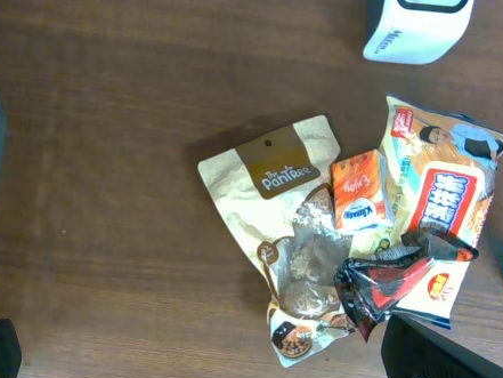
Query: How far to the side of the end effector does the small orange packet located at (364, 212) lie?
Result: It comes to 15.3 cm to the right.
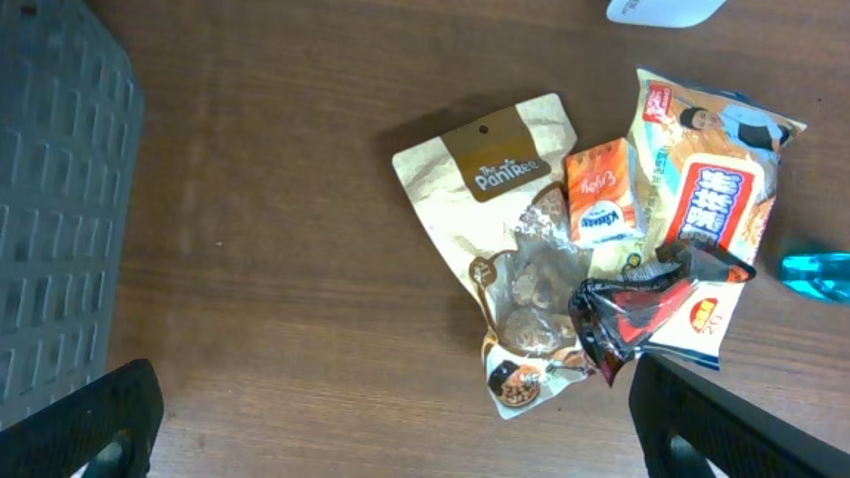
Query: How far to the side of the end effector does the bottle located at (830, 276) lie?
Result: It comes to 33.4 cm to the right.
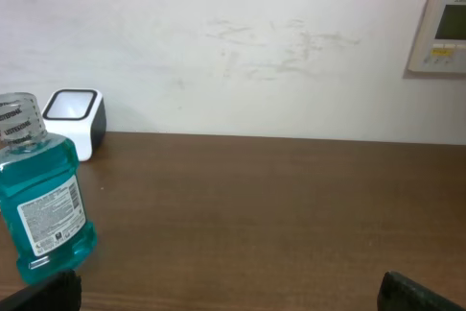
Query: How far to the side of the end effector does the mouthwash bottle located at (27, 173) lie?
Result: It comes to 16.1 cm to the left.
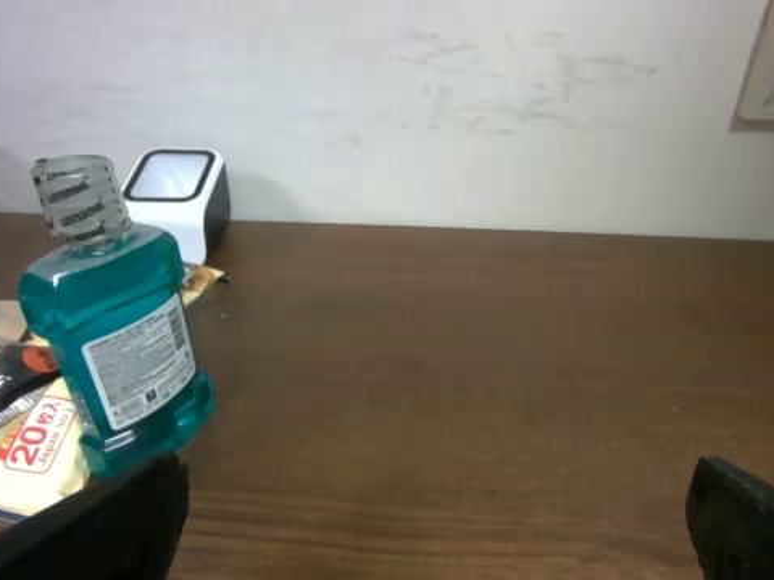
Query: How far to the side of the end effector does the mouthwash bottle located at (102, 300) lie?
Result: It comes to 16.0 cm to the left.
